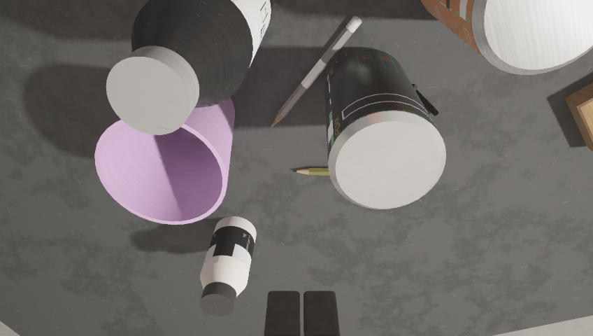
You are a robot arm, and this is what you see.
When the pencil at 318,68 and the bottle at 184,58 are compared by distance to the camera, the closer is the bottle.
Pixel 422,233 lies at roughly 40.1 cm from the camera.
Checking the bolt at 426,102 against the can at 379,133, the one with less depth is the can.
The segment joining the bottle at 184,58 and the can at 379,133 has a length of 10.6 cm.
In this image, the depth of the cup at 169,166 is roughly 31.1 cm.
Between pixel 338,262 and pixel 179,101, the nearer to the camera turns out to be pixel 179,101.
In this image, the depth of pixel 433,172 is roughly 21.5 cm.
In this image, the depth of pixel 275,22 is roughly 29.2 cm.
